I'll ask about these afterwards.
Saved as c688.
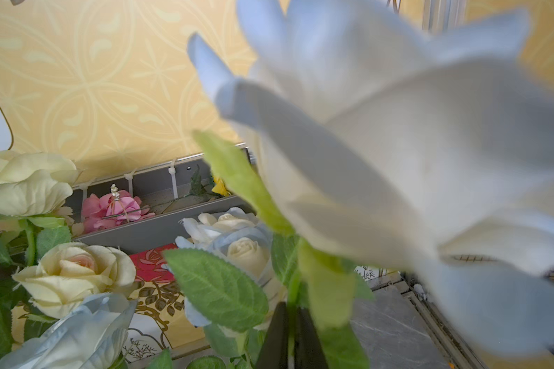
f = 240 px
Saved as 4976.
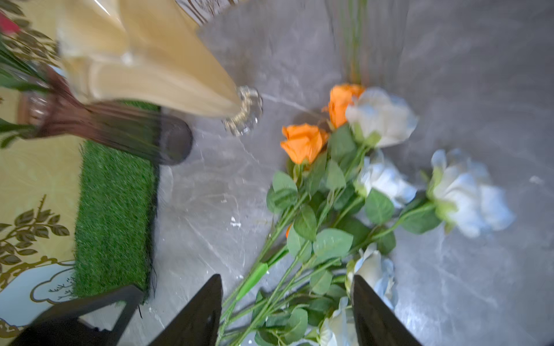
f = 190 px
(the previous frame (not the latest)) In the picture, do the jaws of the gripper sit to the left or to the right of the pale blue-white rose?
Right
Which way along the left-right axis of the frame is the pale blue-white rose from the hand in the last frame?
Right
